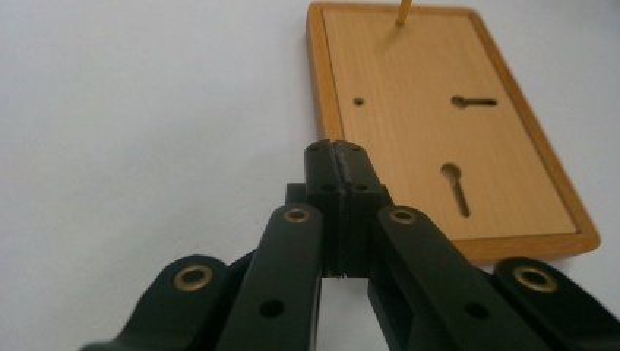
What's the extra depth of the spot at pixel (546, 51) beyond the board at (439, 125)?
Options: 3.9 centimeters | 7.5 centimeters

7.5 centimeters

how much behind the spot at pixel (350, 258) is the spot at pixel (525, 84)
Options: 120.2 centimeters | 58.2 centimeters | 28.2 centimeters | 13.6 centimeters

13.6 centimeters

How much distance separates the camera from the spot at pixel (334, 79)?
Options: 17.6 centimeters | 36.5 centimeters

17.6 centimeters

If you measured from the camera, would the spot at pixel (214, 51) or the spot at pixel (581, 68) be closer?
Options: the spot at pixel (581, 68) | the spot at pixel (214, 51)

the spot at pixel (214, 51)

distance from camera to the spot at pixel (385, 111)?
Options: 34.2 centimeters | 16.8 centimeters

16.8 centimeters

